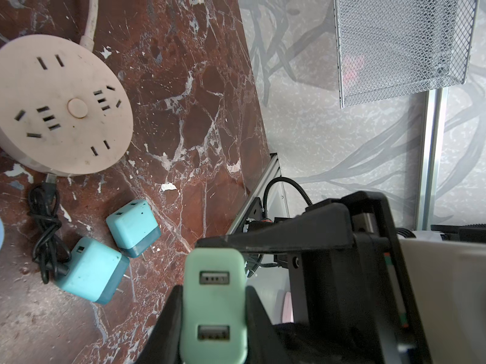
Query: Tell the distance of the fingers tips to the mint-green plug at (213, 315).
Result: 15 mm
